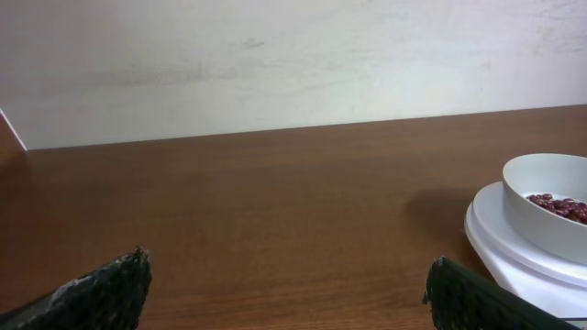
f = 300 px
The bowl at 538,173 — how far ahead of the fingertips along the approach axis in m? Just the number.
0.201

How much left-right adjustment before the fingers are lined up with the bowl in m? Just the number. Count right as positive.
0.254

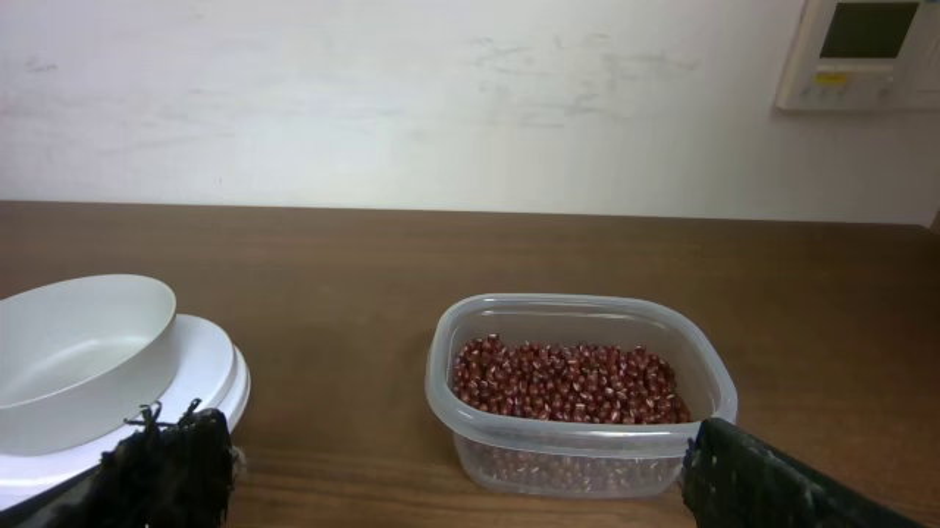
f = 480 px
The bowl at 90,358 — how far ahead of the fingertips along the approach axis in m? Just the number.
0.178

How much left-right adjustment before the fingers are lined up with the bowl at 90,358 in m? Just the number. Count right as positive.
-0.244

